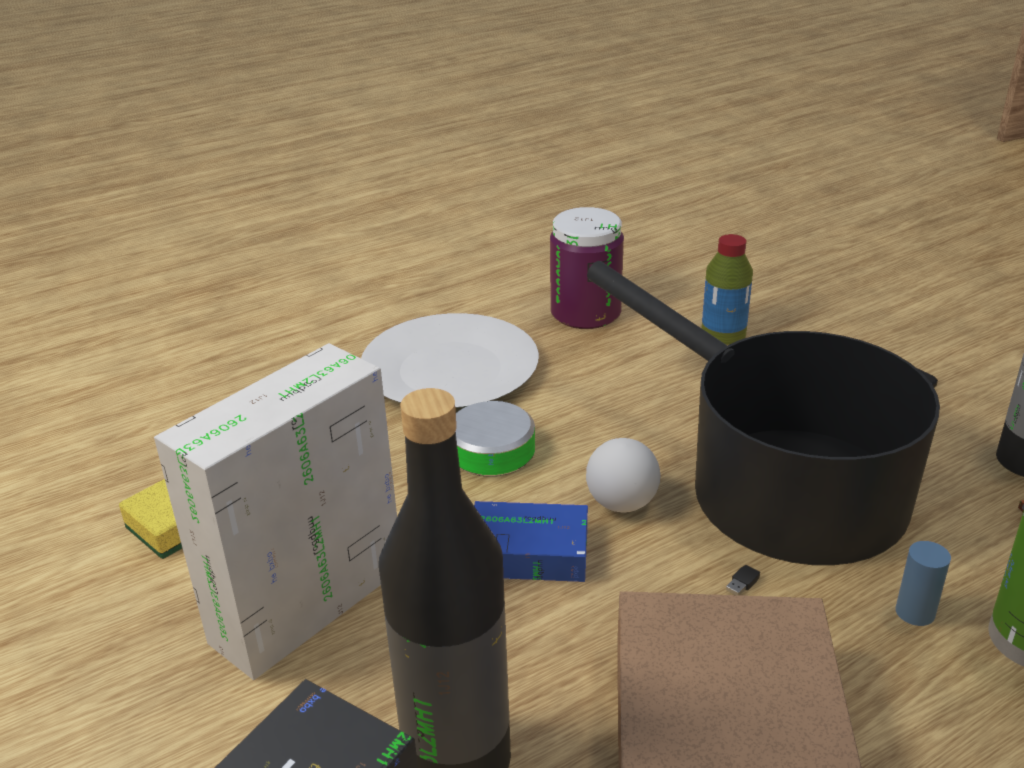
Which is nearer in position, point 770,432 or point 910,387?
point 910,387

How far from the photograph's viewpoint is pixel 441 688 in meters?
0.658

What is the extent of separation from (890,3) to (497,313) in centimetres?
165.3

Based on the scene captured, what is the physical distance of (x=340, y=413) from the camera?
2.573ft

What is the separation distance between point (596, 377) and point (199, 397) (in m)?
0.428

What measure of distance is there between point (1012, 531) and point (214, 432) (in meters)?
0.680

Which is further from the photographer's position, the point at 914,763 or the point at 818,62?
the point at 818,62

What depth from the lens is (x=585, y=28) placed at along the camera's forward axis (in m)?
2.326

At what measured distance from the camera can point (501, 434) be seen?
101.4 cm

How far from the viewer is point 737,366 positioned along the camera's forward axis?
1004mm

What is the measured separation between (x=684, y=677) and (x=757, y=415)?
1.241 feet

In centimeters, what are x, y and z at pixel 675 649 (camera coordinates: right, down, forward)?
(11.6, 18.8, 75.4)

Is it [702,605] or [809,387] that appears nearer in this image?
[702,605]

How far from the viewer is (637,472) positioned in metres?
0.928

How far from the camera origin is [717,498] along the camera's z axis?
3.053 ft

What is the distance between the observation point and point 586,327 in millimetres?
1236

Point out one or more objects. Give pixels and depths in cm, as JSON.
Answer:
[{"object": "jar", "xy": [573, 261], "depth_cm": 119.3}, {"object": "can", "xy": [494, 438], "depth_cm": 100.9}]

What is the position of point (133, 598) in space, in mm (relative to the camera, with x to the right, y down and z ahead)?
(-317, 179, 892)
